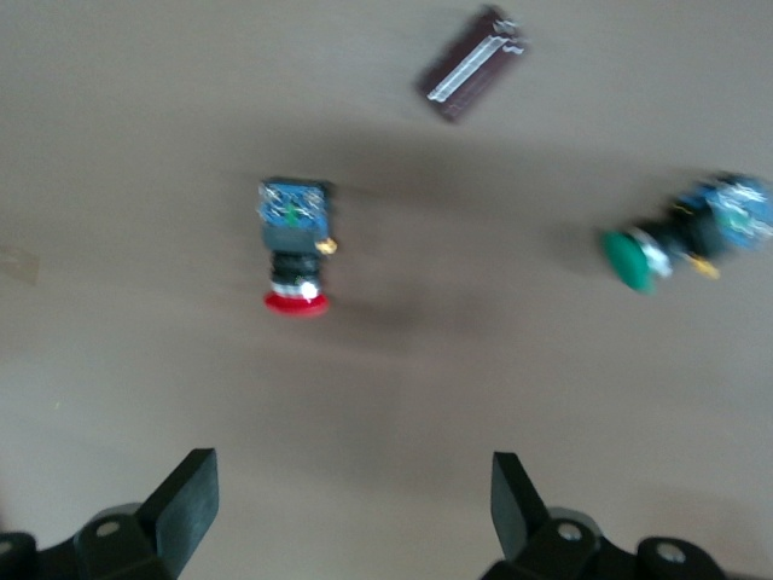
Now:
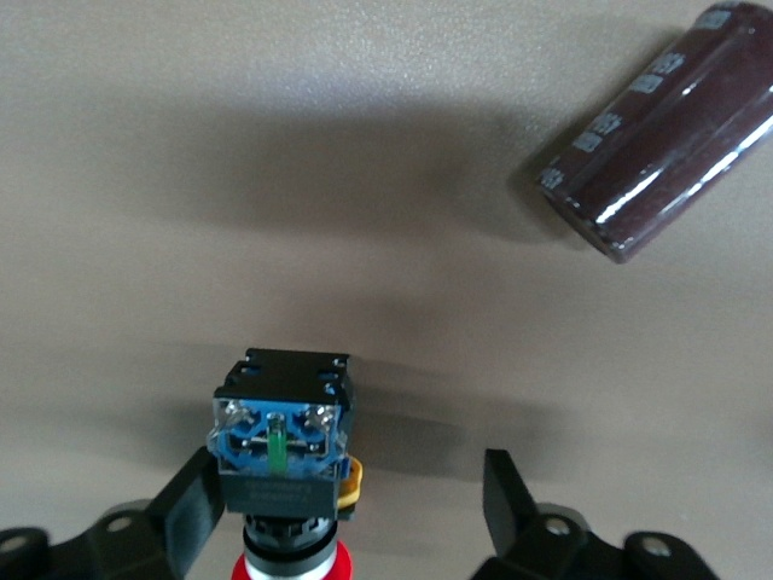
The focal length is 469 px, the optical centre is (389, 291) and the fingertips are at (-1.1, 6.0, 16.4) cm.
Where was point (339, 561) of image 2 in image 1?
[320, 297]
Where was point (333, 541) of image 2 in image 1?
[317, 278]
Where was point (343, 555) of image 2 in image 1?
[322, 296]
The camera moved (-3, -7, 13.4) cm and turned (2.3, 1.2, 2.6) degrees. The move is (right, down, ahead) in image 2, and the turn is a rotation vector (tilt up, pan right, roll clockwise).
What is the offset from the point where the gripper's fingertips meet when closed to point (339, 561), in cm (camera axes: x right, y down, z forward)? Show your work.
Match in image 1: (320, 297)
Lens distortion: small
With the camera's turn undone = (320, 297) rotated by (-2.3, -1.2, -2.6) degrees = (311, 319)
Disparity in y = 319 − 561 = -242 px
Pixels from centre = 319 − 291 = 28 px
Depth = (focal length × move down − pixels from centre × move ahead) ÷ disparity = (469 × (-7) − 28 × 13.4) ÷ (-242) = (-3283 − 375.2) ÷ (-242) = -3658.2 ÷ (-242) = 15.1 cm
Right of the camera = (x − centre x) × depth ÷ focal length = (339 − 389) × 15.1 ÷ 469 = -1.6 cm
Down from the camera = (y − centre y) × depth ÷ focal length = (561 − 291) × 15.1 ÷ 469 = 8.7 cm
From the fingertips = (right, down, depth) − fingertips = (-1.6, 8.7, 15.1) − (-1.1, 6.0, 16.4) = (-0.5, 2.7, -1.3) cm
Between the fingers? no
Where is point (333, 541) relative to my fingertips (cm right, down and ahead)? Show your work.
Match in image 1: (317, 278)
Lens distortion: small
With the camera's turn undone = (317, 278) rotated by (-2.3, -1.2, -2.6) degrees = (307, 300)
Disparity in y = 300 − 541 = -241 px
Pixels from centre = 300 − 291 = 9 px
Depth = (focal length × move down − pixels from centre × move ahead) ÷ disparity = (469 × (-7) − 9 × 13.4) ÷ (-241) = (-3283 − 120.6) ÷ (-241) = -3403.6 ÷ (-241) = 14.1 cm
Right of the camera = (x − centre x) × depth ÷ focal length = (333 − 389) × 14.1 ÷ 469 = -1.7 cm
Down from the camera = (y − centre y) × depth ÷ focal length = (541 − 291) × 14.1 ÷ 469 = 7.5 cm
From the fingertips = (right, down, depth) − fingertips = (-1.7, 7.5, 14.1) − (-1.1, 6.0, 16.4) = (-0.6, 1.5, -2.3) cm
Between the fingers? maybe
